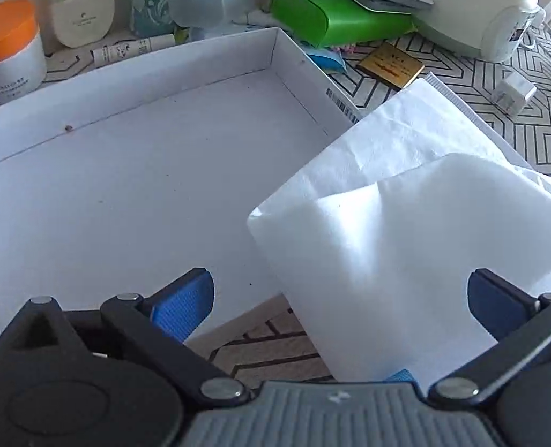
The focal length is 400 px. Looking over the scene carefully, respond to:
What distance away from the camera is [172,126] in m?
0.26

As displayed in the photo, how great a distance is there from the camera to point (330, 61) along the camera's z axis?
1.022 feet

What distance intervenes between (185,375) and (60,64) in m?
0.31

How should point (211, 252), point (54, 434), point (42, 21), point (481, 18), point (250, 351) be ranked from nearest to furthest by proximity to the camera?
point (54, 434), point (250, 351), point (211, 252), point (42, 21), point (481, 18)

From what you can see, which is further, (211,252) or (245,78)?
(245,78)

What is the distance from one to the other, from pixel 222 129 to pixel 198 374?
0.712ft

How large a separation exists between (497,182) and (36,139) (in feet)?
0.90

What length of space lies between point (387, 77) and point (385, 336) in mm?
260

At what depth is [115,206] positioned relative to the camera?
0.23 meters

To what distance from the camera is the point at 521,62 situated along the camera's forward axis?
1.355 feet

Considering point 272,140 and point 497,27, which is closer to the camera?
point 272,140

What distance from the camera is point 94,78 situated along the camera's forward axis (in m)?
0.23

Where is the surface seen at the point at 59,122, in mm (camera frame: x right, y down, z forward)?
(-146, -61, 232)

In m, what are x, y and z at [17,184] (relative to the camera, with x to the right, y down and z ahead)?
(-0.169, -0.019, 0.220)

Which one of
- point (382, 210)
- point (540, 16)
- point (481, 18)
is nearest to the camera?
point (382, 210)

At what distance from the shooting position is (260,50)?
28.5 cm

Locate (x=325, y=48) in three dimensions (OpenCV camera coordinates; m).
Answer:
(0.040, -0.149, 0.316)

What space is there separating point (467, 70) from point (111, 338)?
421mm

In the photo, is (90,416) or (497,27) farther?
(497,27)

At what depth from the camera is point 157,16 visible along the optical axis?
29.4 cm

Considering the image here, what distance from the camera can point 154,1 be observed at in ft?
0.93

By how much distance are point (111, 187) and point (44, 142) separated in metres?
0.07

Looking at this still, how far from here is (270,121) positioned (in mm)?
276
